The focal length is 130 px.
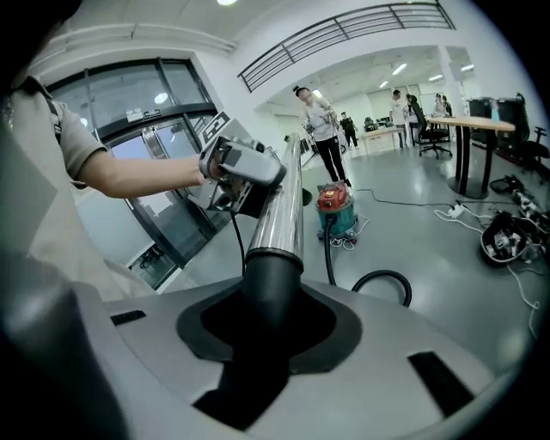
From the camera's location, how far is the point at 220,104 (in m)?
2.483

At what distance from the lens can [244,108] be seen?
301.1 centimetres

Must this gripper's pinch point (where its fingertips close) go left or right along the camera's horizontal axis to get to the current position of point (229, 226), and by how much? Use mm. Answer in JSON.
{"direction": "left", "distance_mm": 878}

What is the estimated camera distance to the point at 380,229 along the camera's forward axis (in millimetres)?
969

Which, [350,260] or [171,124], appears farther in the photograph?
[171,124]

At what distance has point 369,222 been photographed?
110.0 centimetres

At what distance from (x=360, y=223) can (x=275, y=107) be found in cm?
525.7

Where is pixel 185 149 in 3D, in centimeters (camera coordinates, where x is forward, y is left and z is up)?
(213.7, 167.3, 129.1)

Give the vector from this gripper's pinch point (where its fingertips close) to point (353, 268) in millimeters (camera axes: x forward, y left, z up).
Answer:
(737, -623, -339)

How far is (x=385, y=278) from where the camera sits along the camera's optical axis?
648 mm

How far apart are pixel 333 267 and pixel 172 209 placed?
247.4 cm

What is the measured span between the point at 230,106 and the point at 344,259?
385.7cm

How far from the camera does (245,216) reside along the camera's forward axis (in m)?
2.784

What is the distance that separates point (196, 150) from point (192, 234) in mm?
1680

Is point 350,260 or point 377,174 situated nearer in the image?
point 350,260

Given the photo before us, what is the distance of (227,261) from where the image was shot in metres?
1.665

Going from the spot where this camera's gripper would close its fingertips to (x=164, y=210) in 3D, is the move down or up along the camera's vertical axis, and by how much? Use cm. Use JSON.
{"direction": "up", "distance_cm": 13.7}

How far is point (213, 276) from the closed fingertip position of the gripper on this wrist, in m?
1.734

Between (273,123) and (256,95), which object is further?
(273,123)

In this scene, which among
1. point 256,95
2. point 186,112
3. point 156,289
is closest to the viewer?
point 156,289

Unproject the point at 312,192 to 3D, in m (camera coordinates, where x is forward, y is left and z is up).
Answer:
(2.301, -0.752, 0.419)

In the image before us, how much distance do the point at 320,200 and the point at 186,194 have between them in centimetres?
228.8

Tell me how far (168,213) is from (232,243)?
48.76 inches

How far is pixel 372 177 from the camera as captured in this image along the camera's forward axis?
1.768m

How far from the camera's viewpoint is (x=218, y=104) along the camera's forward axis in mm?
2494

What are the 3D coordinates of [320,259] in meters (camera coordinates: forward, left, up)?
(1.065, -0.426, -0.381)

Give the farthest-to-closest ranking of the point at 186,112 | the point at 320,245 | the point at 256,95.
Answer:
the point at 256,95
the point at 186,112
the point at 320,245
